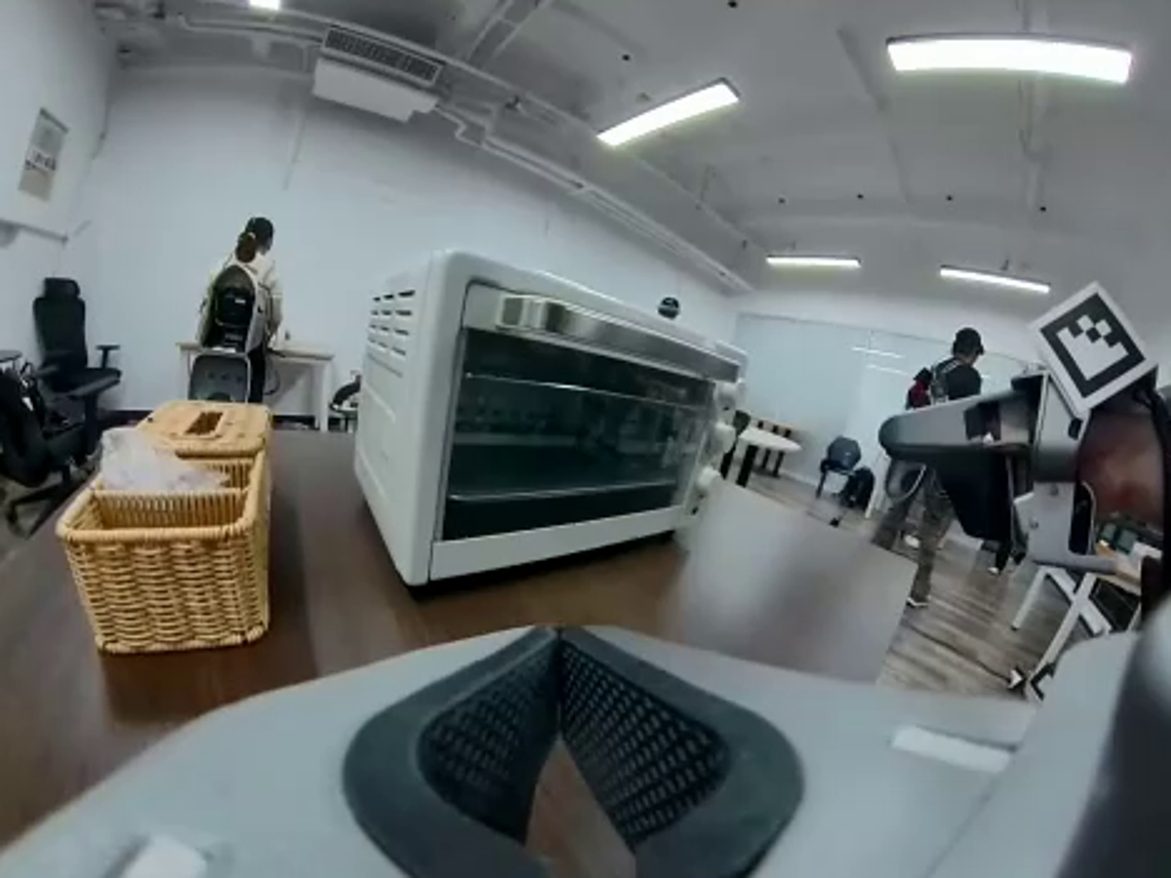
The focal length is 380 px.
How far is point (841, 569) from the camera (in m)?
0.492
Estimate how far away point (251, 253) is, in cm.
153.5
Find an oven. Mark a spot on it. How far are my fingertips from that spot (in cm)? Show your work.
Where the fingertips would meet: pixel (579, 619), depth ≈ 11.0 cm
Oven: pixel (556, 423), depth ≈ 33.2 cm
Forward = object depth − fingertip depth = 33.2 − 11.0 = 22.2 cm
Right of the fingertips ≈ -0.5 cm
Down from the fingertips ≈ -7.3 cm
Total distance = √(forward² + right² + down²) = √(22.2² + (-0.5)² + (-7.3)²) = 23.4 cm
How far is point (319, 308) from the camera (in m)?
2.890
